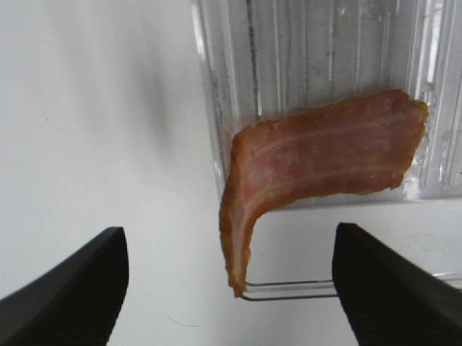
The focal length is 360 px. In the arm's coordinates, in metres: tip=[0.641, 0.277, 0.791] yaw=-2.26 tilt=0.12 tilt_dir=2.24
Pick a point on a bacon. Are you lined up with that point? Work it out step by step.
Bacon: at (354, 145)
Where the gripper would land: (229, 250)
Error right in the image ≈ 0.055 m
Error up in the image ≈ 0.015 m
Image right, in the arm's axes = (cos(yaw), sin(yaw)) = (cos(-2.26), sin(-2.26)) = (-0.636, -0.772)
Image up, in the arm's axes = (-sin(yaw), cos(yaw)) = (0.772, -0.636)
Move = error right × image right + error up × image up = 0.055 × (-0.636, -0.772) + 0.015 × (0.772, -0.636) = (-0.023, -0.052) m
Goal = tip + move = (0.641, 0.277) + (-0.023, -0.052) = (0.618, 0.225) m
Distance to move = √((-0.023)² + (-0.052)²) = 0.057 m
Lined up (within 0.02 m)? 0.057 ≥ 0.02, so no
